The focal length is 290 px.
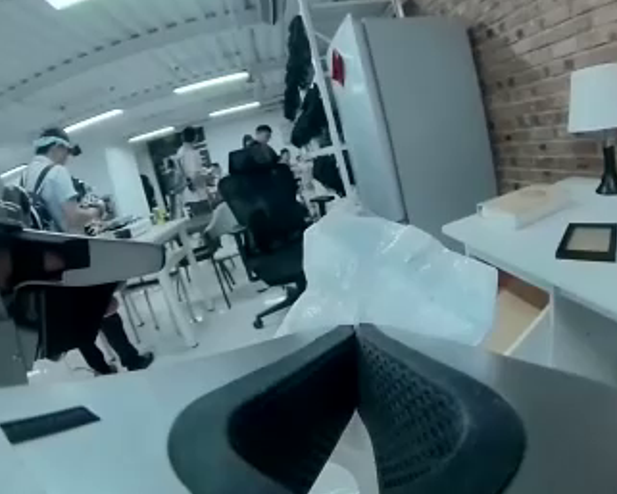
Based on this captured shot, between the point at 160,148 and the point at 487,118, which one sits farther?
the point at 160,148

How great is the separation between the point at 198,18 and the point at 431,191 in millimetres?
3308

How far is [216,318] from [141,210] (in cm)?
310.5

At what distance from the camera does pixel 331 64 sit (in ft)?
3.88

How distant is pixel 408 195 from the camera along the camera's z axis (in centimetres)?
110.1

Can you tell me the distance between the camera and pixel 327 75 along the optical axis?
140.2 centimetres

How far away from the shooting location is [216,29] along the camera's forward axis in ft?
8.93

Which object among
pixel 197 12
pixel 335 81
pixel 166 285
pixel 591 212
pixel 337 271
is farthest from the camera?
pixel 197 12

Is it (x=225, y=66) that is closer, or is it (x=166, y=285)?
(x=166, y=285)

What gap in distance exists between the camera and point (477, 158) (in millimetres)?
1095

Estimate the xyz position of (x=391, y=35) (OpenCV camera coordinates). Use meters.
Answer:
(0.299, -0.815, 0.904)

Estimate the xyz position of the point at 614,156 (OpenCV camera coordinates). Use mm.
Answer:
(851, -210, 517)

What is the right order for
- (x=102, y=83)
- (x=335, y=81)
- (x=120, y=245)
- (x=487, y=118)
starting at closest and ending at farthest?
1. (x=120, y=245)
2. (x=487, y=118)
3. (x=335, y=81)
4. (x=102, y=83)

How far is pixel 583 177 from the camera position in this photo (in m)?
0.72

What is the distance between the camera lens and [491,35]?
0.86m

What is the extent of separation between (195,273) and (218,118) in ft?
7.96

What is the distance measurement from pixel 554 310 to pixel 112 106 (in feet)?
18.36

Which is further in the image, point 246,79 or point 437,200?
point 246,79

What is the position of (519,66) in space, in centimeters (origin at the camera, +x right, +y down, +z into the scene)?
(82.0, -68.7, 80.2)

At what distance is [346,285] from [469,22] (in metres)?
1.48

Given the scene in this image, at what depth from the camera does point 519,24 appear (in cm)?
69.9

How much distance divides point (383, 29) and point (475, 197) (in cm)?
82.9

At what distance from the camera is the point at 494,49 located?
2.882ft
